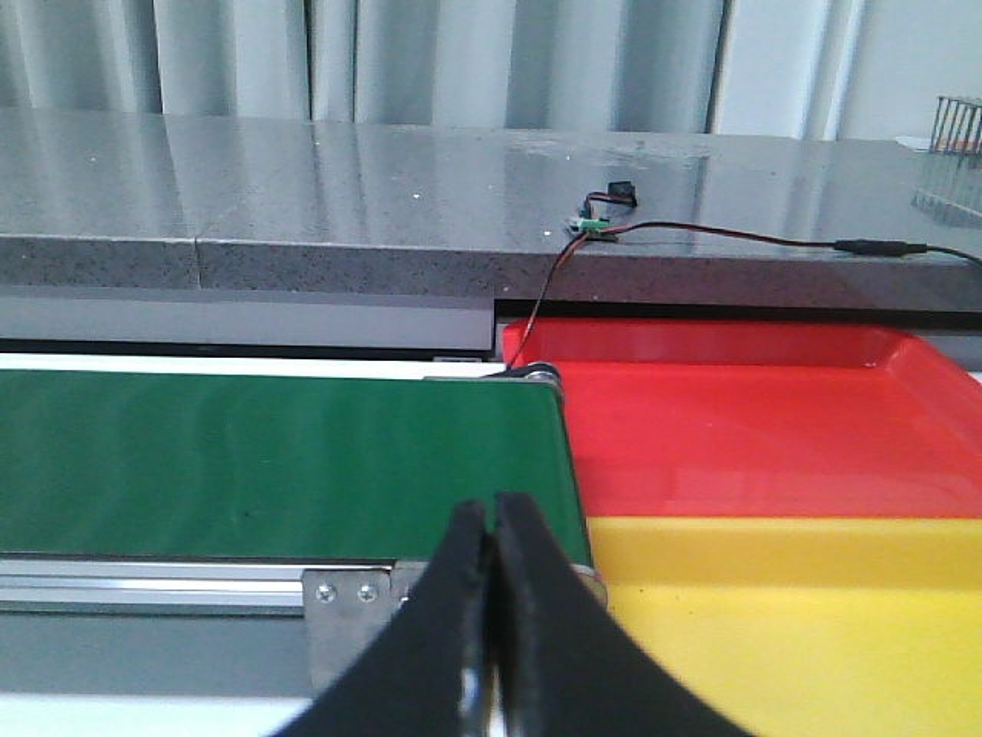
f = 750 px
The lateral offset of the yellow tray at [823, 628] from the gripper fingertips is one hundred fifty-one millimetres to the right.
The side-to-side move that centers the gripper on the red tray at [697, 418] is one hundred forty-one millimetres to the right.
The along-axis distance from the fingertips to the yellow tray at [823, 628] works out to one hundred eighty-eight millimetres.
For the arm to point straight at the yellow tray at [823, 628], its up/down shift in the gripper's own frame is one hundred seventy-three millimetres down.
